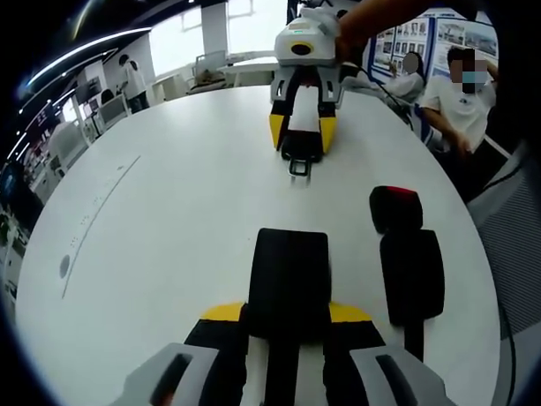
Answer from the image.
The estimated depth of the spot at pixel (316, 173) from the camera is 22.2 cm.
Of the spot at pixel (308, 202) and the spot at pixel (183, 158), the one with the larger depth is the spot at pixel (183, 158).
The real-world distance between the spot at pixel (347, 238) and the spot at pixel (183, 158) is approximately 26.0 cm.
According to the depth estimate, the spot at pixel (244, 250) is 15.8 cm from the camera.
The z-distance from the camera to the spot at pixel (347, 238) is 15.8 cm.
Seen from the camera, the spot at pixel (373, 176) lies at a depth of 21.6 cm.
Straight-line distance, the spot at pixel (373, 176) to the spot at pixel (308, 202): 10.5 cm.
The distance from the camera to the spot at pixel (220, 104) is 45.6 cm.
